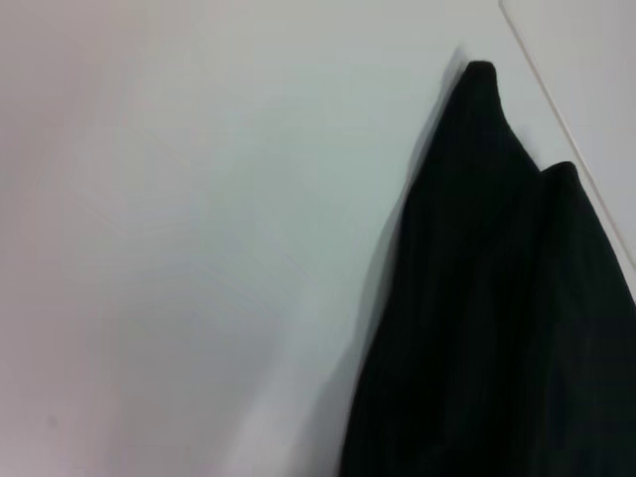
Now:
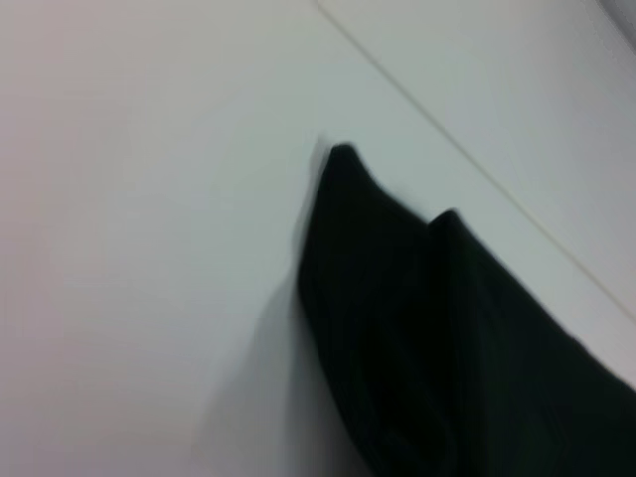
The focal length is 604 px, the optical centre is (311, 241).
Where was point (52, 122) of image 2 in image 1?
out of view
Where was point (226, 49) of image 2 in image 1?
out of view
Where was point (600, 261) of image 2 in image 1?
[615, 197]
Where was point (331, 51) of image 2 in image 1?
out of view
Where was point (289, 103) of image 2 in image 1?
out of view
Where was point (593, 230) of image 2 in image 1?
[620, 157]
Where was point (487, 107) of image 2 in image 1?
out of view
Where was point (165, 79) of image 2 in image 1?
out of view
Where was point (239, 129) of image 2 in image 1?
out of view
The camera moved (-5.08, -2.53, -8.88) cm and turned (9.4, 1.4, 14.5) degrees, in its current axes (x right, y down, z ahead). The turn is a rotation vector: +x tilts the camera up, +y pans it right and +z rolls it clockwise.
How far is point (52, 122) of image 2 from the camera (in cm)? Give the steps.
In image 1: out of view, so can't triangulate
Depth ≈ 19.6 cm
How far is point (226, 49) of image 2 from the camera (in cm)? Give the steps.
In image 1: out of view, so can't triangulate
Depth ≈ 26.8 cm
